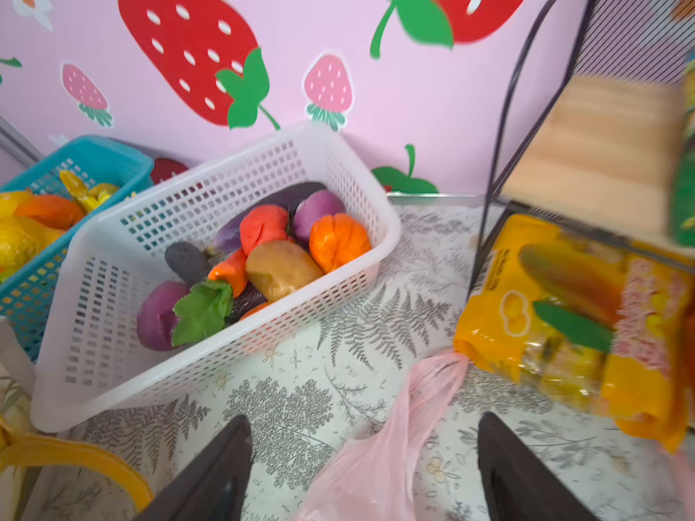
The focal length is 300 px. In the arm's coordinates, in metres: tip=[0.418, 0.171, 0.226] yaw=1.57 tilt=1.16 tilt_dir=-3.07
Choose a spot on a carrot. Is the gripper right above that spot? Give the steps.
Carrot: pixel (228, 272)
Spot straight below the gripper: (403, 486)
Error right in the image ≈ -0.160 m
Error up in the image ≈ 0.169 m
Image right, in the arm's axes = (cos(yaw), sin(yaw)) = (cos(1.57), sin(1.57)) = (0.001, 1.000)
Image up, in the arm's axes = (-sin(yaw), cos(yaw)) = (-1.000, 0.001)
Move = error right × image right + error up × image up = -0.160 × (0.001, 1.000) + 0.169 × (-1.000, 0.001) = (-0.169, -0.160) m
New position = tip + move = (0.418, 0.171) + (-0.169, -0.160) = (0.249, 0.011) m
Distance to move = √((-0.169)² + (-0.160)²) = 0.233 m
Lined up (within 0.02 m)? 0.233 ≥ 0.02, so no
